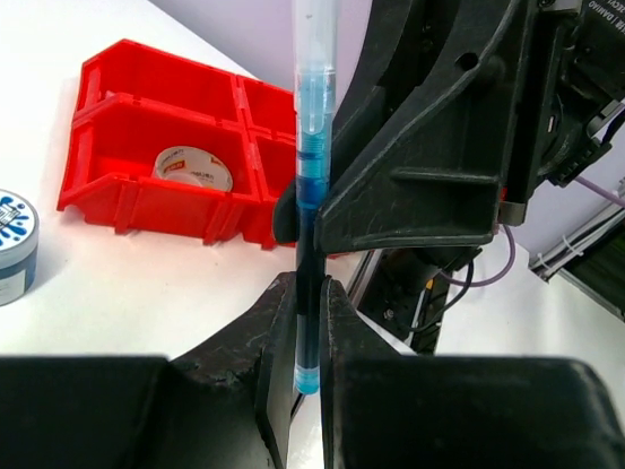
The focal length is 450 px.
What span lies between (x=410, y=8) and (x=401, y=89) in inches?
1.20

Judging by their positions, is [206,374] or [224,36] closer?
[206,374]

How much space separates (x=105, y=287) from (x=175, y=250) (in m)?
0.083

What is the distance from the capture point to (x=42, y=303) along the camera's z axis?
1.204 feet

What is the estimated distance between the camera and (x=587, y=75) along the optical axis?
210mm

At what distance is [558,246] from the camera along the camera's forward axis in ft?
2.516

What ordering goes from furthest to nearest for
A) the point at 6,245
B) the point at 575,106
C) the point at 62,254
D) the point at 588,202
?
the point at 588,202
the point at 62,254
the point at 6,245
the point at 575,106

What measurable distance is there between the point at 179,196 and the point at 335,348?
366mm

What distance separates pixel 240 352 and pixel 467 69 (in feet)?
0.402

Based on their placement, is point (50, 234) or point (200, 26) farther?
point (200, 26)

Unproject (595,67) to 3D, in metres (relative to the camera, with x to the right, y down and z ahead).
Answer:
(0.136, -0.080, 0.207)

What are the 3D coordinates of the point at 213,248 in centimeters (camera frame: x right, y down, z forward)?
(-10.8, 1.5, 48.9)

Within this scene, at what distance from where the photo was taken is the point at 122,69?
1.803ft

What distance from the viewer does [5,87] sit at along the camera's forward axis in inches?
19.73

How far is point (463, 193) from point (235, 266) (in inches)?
13.93

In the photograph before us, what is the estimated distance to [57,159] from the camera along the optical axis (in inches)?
18.47

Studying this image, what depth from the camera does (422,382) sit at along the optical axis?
0.106 feet

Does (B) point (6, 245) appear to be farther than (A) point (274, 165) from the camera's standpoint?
No

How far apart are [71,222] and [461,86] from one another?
0.401 meters

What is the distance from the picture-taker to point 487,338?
0.611 m

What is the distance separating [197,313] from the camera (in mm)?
426

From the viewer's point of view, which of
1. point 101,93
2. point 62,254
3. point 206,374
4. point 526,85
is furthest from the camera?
point 101,93

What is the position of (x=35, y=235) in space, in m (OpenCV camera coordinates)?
(-0.206, 0.001, 0.334)
